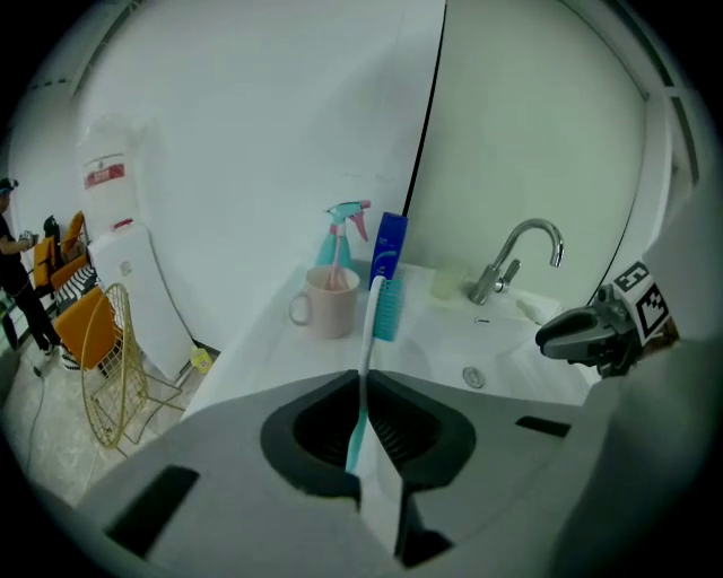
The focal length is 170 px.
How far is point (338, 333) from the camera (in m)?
0.262
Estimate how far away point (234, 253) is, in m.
0.470
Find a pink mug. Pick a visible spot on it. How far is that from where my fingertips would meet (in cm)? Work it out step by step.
Where the fingertips would meet: at (373, 365), depth ~ 11.0 cm
Pink mug: at (330, 316), depth ~ 23.8 cm
Forward = object depth - fingertip depth = 23.8 - 11.0 = 12.8 cm
Right of the fingertips ~ -5.3 cm
Down from the fingertips ~ -1.2 cm
Straight-line distance = sqrt(forward**2 + right**2 + down**2) = sqrt(12.8**2 + (-5.3)**2 + (-1.2)**2) = 13.9 cm
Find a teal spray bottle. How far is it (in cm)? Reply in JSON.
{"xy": [342, 211], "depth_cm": 28.9}
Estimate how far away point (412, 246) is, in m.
0.570
